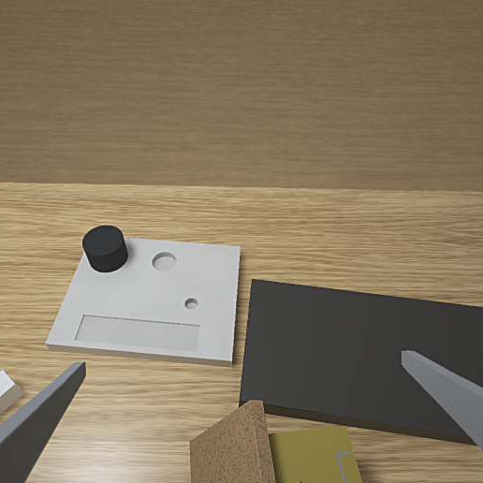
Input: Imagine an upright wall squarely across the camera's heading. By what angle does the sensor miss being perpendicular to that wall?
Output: ~41°
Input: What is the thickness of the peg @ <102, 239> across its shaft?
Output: ~4.2 centimeters
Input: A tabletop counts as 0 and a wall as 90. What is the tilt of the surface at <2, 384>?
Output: ~0°
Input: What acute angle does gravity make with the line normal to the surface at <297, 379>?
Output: ~0°
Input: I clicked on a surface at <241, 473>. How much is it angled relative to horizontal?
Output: ~64°
